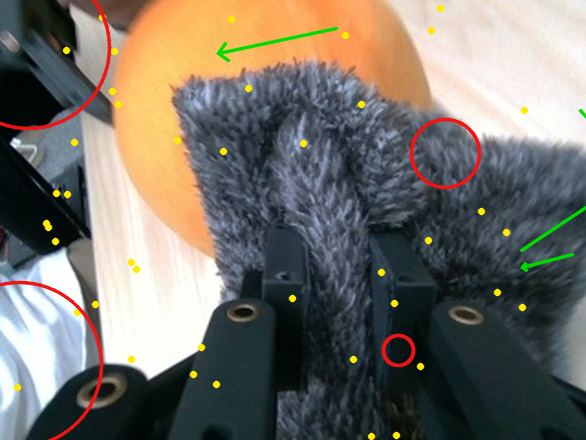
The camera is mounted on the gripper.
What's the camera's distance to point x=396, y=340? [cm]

I'd estimate 7.6 cm.

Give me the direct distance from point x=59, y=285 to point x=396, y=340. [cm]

Best guess: 34.0 cm.

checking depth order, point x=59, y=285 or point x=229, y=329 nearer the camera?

Going with point x=229, y=329.

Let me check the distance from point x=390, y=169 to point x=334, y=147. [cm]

1.3 cm

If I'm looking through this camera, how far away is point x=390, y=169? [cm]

That's 8.4 cm.

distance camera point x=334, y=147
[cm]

I'd say 8.4 cm.

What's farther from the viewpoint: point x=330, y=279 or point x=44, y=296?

My answer is point x=44, y=296.

